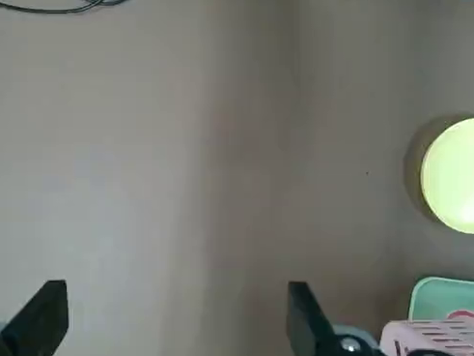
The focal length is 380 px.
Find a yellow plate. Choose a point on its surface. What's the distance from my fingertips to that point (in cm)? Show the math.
Where the fingertips would meet: pixel (179, 287), depth: about 15.6 cm
Yellow plate: pixel (464, 161), depth: about 60.5 cm
Forward = object depth - fingertip depth = 60.5 - 15.6 = 44.9 cm
Right of the fingertips: about 44.1 cm
Down from the fingertips: about -5.9 cm
Distance = sqrt(forward^2 + right^2 + down^2) = sqrt(44.9^2 + 44.1^2 + (-5.9)^2) = 63.2 cm
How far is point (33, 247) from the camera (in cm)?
57.8
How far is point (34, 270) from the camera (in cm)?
57.9
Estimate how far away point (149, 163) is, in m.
0.58
